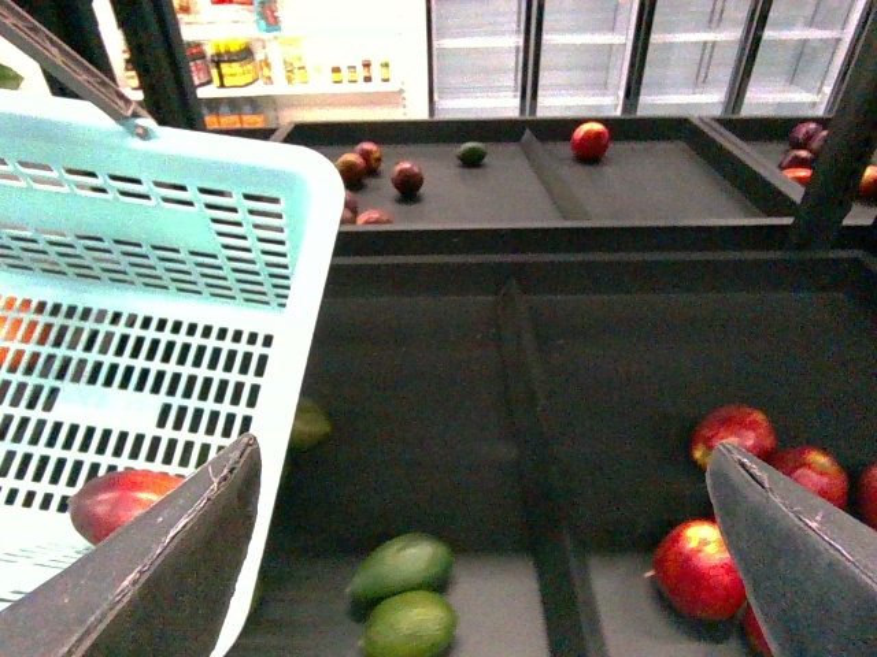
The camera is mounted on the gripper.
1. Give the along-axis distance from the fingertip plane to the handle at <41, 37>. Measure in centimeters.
23.0 cm
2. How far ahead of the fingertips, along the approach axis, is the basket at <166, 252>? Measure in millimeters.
329 mm
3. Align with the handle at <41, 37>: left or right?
left
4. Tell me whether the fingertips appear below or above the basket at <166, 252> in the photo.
below
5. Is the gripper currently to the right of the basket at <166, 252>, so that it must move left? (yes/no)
yes
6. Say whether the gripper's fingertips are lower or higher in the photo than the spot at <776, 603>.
higher
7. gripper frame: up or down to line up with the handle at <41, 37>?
up
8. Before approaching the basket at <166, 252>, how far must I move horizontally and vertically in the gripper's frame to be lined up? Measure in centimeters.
left 22.6 cm, down 8.9 cm
